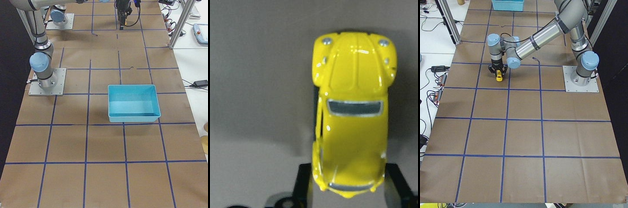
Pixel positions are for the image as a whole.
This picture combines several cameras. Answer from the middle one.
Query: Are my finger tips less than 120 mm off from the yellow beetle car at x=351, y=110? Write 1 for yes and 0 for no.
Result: 1
